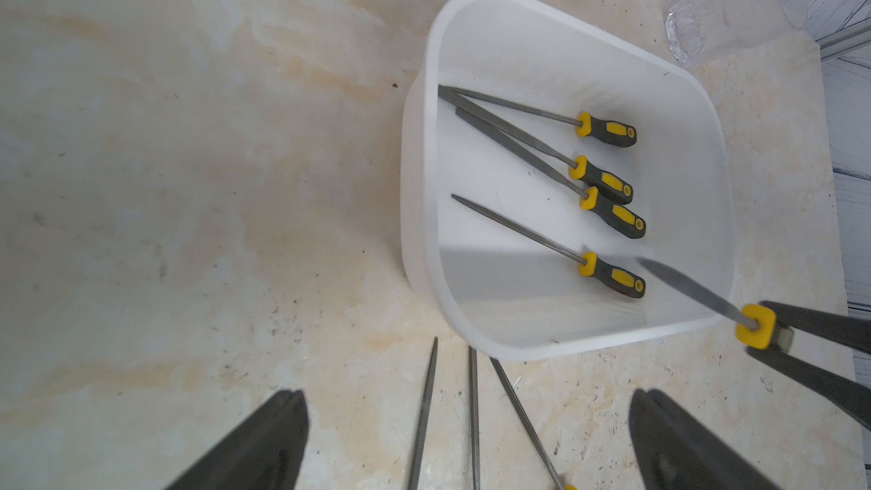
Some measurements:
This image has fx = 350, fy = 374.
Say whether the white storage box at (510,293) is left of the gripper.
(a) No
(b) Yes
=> (a)
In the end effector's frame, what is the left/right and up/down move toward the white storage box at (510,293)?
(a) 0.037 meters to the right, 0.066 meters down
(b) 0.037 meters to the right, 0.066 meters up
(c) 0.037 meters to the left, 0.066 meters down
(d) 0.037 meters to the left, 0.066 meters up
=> (a)
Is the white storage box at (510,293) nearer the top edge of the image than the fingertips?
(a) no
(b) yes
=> (b)
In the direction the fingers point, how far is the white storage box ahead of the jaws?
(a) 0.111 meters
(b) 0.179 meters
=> (a)
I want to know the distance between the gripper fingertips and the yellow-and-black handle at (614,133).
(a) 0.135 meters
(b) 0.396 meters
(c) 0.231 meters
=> (c)
